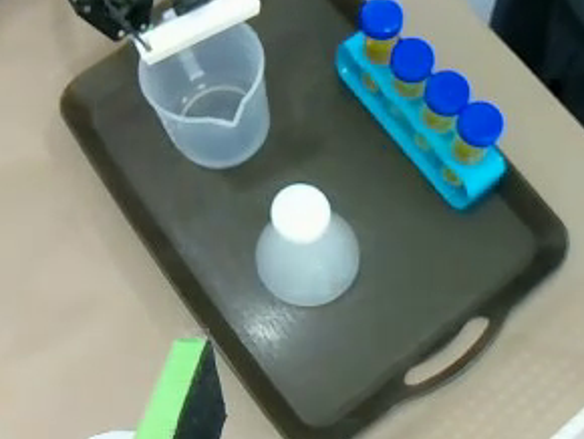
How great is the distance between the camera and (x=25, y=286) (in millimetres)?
619

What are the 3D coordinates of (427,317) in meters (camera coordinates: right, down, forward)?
(0.110, 0.081, 0.590)

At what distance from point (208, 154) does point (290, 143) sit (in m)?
0.084

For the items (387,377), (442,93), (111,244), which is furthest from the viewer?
(111,244)

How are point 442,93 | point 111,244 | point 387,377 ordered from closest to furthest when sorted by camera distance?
point 442,93, point 387,377, point 111,244

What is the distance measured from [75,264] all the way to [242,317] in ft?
0.509

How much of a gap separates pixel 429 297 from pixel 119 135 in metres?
0.306

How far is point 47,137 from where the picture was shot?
0.657 m

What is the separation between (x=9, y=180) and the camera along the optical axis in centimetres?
64.7

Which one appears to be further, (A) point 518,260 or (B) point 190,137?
(A) point 518,260

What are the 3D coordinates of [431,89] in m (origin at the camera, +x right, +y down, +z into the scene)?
(0.101, -0.095, 0.521)

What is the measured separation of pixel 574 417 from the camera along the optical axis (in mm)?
560

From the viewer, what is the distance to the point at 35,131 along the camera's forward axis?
2.162 feet

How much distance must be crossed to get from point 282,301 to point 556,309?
230 millimetres

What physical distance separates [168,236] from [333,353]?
0.169 metres

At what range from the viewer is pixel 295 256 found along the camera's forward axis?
0.537 meters

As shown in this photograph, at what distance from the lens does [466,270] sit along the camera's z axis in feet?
1.962

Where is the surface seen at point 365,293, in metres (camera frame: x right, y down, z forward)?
(0.059, 0.061, 0.598)

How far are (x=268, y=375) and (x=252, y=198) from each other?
150mm

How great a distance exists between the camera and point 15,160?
65.2 centimetres

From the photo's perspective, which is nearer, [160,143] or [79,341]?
[79,341]

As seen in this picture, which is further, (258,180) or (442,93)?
(258,180)

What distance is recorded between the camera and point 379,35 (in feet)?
1.773
